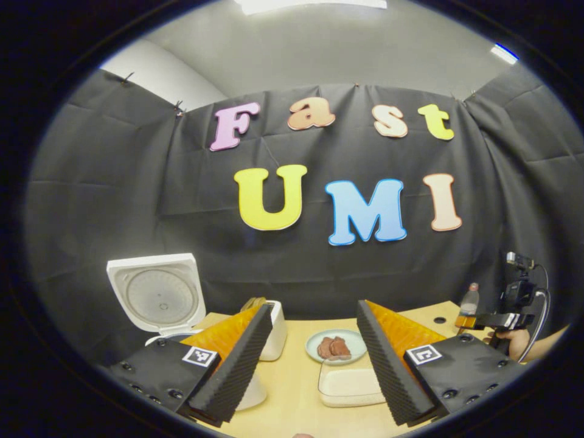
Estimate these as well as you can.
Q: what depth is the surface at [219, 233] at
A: 91.0 cm.
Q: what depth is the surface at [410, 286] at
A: 76.2 cm.
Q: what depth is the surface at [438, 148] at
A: 73.2 cm.
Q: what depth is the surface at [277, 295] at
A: 86.9 cm.
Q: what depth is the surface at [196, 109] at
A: 105.1 cm.
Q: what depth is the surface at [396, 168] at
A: 79.8 cm.
